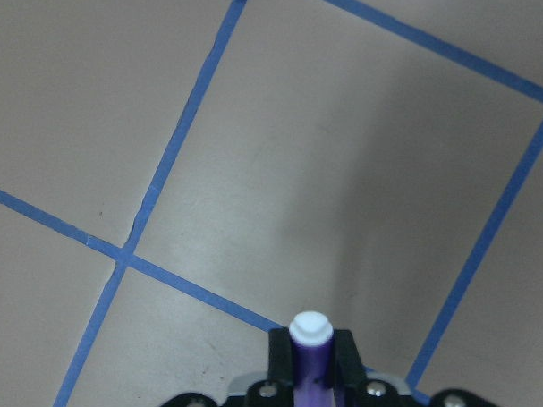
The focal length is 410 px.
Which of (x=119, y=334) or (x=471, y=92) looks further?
(x=119, y=334)

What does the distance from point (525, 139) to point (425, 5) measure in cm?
12.0

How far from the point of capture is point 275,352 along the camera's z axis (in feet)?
0.445

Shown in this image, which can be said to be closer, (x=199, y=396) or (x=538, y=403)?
(x=199, y=396)

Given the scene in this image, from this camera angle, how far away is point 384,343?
1.037 ft

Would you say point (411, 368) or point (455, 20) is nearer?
point (455, 20)

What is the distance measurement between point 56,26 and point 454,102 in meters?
0.300

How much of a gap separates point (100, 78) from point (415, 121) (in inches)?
9.32

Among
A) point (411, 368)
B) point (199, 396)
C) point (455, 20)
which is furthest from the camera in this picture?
point (411, 368)

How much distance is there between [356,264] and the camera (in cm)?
31.3

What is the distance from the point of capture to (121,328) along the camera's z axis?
329mm

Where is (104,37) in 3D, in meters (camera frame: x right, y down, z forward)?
(-0.125, -0.124, 0.313)

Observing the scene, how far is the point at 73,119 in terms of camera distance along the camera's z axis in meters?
0.319

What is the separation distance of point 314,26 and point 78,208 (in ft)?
0.740

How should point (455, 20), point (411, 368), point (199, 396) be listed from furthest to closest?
point (411, 368), point (455, 20), point (199, 396)

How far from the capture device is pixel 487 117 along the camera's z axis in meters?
0.298

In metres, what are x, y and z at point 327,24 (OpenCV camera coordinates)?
(0.041, -0.130, 0.301)

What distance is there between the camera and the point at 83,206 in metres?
0.324

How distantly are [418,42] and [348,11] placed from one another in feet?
0.181

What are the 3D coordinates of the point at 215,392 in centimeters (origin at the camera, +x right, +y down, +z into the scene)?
(-4.5, 14.9, 32.8)

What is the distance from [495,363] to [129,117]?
13.17 inches

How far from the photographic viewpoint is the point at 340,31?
30.1 centimetres

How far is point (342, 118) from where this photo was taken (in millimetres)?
305
